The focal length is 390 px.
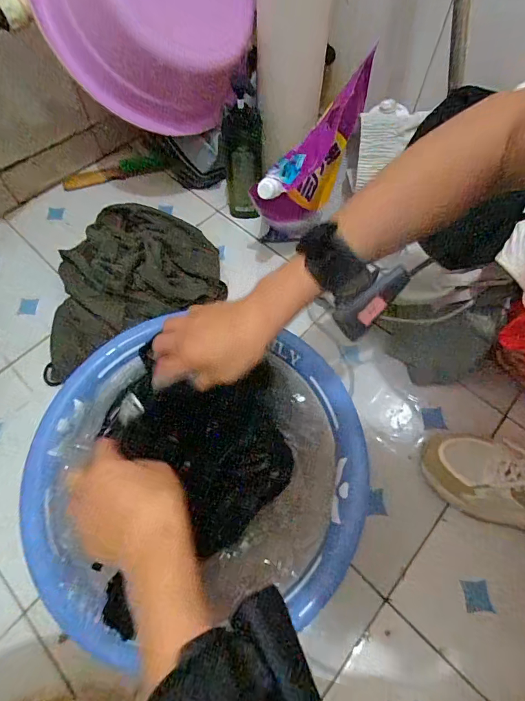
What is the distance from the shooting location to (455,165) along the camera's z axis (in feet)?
0.953

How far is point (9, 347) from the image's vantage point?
2.018 ft

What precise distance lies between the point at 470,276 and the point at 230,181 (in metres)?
0.448

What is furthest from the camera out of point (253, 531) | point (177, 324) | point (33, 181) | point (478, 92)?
point (33, 181)

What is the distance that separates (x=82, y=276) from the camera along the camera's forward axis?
0.571 metres

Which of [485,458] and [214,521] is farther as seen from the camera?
[485,458]

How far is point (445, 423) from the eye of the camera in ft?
1.892

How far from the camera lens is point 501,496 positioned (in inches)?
18.04

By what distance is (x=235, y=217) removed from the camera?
751 millimetres

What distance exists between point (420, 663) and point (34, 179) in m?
0.956

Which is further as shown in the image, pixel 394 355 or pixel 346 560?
pixel 394 355

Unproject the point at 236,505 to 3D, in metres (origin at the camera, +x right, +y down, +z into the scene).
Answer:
(-0.029, 0.169, 0.439)

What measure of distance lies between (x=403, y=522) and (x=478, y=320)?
307 millimetres

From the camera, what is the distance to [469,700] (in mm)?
434

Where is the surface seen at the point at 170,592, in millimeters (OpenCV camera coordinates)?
(-50, 130, 218)

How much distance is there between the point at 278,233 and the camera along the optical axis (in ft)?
2.309

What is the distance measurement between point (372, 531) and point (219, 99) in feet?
2.249

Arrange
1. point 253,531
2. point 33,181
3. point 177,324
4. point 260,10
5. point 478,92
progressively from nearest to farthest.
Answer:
point 177,324 < point 253,531 < point 478,92 < point 260,10 < point 33,181

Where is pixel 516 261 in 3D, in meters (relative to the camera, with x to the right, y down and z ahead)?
(0.283, -0.099, 0.429)

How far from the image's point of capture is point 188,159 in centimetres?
72.1

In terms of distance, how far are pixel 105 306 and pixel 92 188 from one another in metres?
0.373

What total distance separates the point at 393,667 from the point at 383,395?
32.2 cm

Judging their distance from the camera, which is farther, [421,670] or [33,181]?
[33,181]
